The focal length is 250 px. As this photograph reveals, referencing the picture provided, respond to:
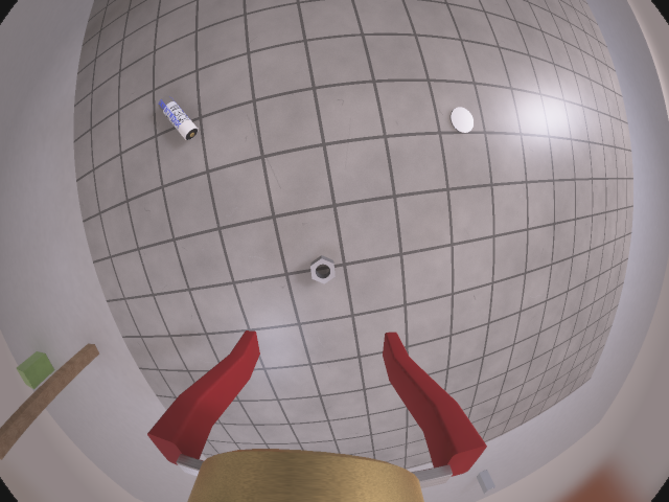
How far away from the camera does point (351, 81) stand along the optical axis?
175 millimetres

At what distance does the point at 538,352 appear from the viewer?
0.263m

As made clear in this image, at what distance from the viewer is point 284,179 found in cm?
19.4

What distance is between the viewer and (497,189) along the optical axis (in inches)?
7.97

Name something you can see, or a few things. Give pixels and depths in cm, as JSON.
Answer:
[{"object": "battery", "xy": [178, 117], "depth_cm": 16.2}, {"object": "coin", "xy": [461, 119], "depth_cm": 18.3}, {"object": "nut", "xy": [322, 276], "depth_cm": 21.0}]

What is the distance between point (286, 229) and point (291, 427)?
255 mm

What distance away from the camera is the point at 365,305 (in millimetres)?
225

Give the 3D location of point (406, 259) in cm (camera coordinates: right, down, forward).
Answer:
(6.3, 0.8, 21.6)

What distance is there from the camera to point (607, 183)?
0.203 metres

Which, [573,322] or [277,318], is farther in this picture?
[573,322]

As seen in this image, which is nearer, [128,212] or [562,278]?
[128,212]

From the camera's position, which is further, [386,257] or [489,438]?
[489,438]

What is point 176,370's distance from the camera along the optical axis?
0.240 metres

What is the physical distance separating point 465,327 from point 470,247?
0.298ft

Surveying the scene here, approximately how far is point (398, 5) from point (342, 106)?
0.434 ft

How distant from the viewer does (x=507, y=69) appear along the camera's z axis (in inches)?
6.67

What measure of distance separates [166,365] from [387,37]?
1.389ft

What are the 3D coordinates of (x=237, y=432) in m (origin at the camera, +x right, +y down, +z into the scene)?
(-0.136, 0.256, 0.271)
